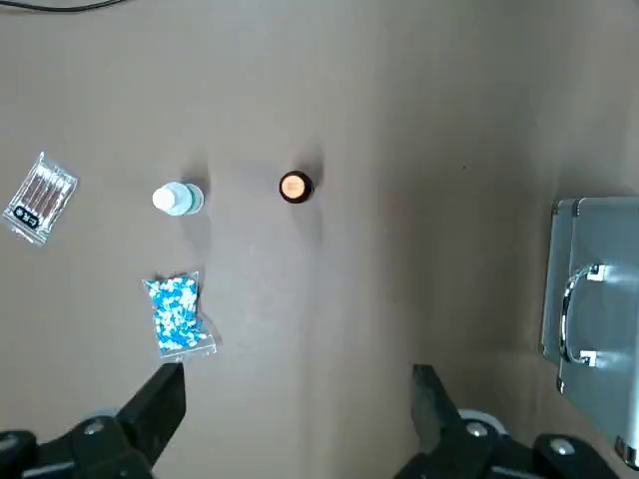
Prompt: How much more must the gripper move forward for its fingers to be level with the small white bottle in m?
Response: About 0.366 m.

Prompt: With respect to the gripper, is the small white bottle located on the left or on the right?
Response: Left.

